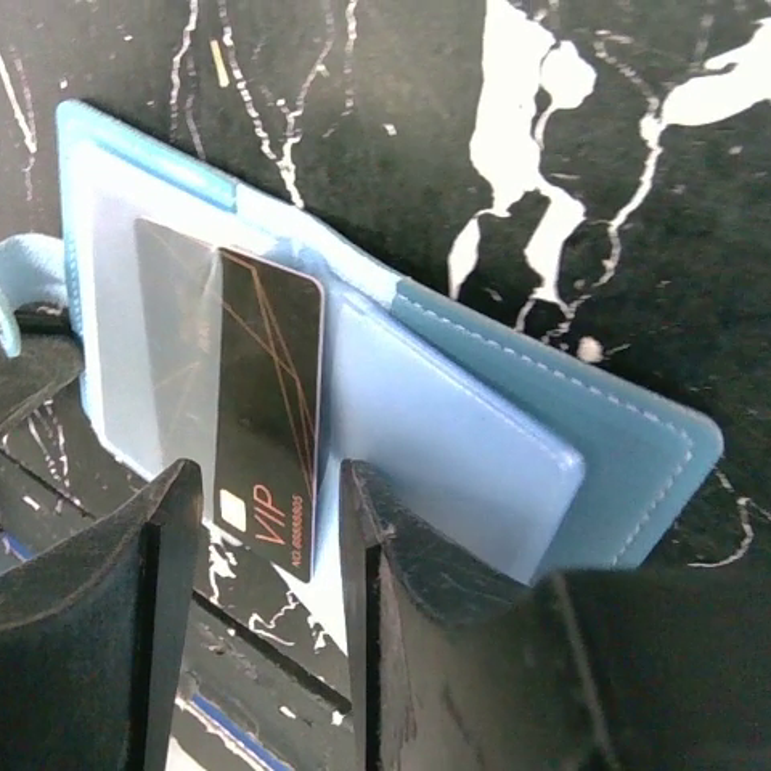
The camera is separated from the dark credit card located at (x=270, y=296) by 14.3 centimetres.
